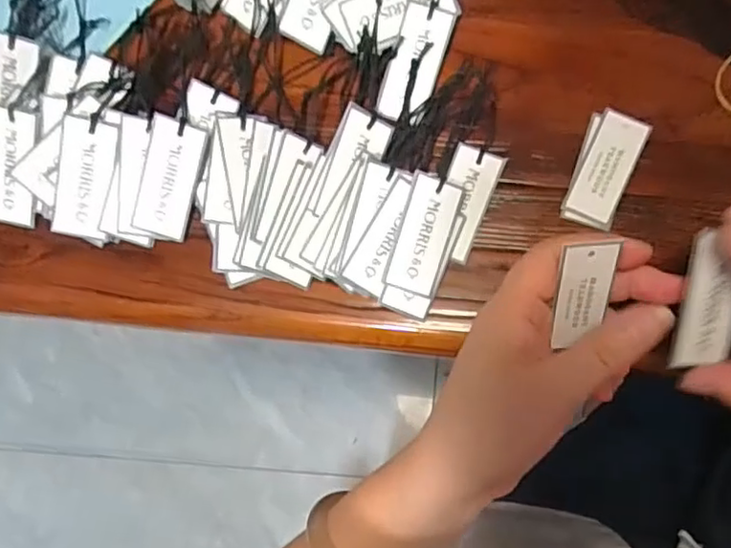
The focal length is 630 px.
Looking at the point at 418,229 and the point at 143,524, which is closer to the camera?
the point at 418,229

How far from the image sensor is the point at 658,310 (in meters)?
0.225

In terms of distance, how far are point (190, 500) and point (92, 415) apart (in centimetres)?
23.8

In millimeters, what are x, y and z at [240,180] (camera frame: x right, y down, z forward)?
(-60, -44, 337)

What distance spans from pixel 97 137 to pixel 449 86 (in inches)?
7.02

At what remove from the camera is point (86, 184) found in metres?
0.346

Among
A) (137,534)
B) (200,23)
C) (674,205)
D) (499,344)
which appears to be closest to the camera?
(499,344)

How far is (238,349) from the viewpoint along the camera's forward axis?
1056 millimetres

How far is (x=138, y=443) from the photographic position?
1.052 metres

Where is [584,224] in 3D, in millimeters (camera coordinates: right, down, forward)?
(113, -24, 321)

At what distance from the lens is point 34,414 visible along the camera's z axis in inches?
43.89

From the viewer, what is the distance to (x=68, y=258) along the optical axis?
1.172 ft

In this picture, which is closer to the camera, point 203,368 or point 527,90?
point 527,90

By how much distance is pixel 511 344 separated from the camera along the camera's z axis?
0.247m

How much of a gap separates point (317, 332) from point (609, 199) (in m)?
0.164

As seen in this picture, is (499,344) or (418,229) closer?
(499,344)

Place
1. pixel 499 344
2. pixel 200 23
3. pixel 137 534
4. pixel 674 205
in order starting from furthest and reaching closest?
1. pixel 137 534
2. pixel 200 23
3. pixel 674 205
4. pixel 499 344

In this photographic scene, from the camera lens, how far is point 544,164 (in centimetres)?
33.4

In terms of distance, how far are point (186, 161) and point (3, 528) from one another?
1.030 meters

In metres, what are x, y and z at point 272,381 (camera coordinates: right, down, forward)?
(-0.151, 0.184, 1.060)

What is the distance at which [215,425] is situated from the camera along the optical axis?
1.031 m

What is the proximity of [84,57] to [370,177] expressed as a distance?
0.563ft

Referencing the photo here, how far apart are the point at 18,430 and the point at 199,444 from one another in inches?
13.04
